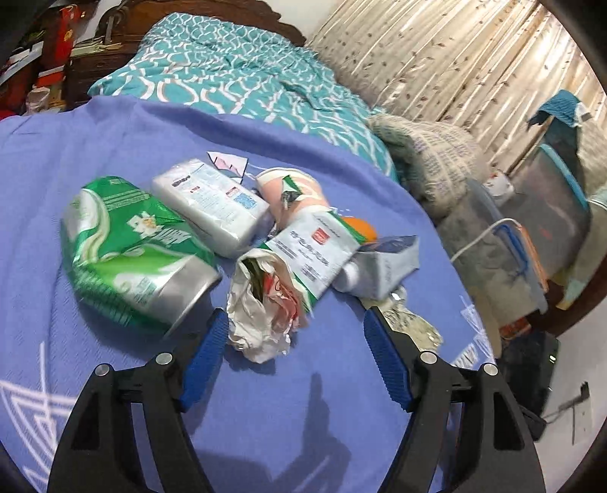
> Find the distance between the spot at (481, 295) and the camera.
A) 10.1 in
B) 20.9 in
B
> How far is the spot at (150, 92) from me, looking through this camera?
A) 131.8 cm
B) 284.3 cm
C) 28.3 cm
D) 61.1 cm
C
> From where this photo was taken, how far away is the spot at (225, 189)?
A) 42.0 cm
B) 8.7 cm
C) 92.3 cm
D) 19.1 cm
D
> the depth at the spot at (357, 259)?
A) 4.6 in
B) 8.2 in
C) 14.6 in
B
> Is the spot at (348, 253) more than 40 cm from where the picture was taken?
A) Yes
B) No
B
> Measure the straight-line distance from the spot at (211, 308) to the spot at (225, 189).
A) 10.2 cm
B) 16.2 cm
A
